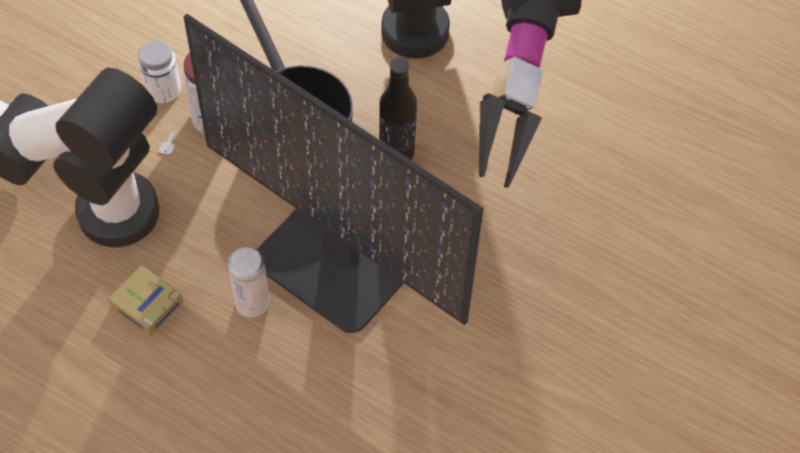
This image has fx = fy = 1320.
How long is the jar at (159, 71) from one end to the other? A rough figure will do.
=> 0.1 meters.
Could you tell me whether the jar at (159, 71) would fit into a gap 0.1 meters wide?
=> Yes.
Tell me if the can is wider than 0.03 meters.
=> Yes.
Would the box go between two walls 0.2 meters apart?
=> Yes.
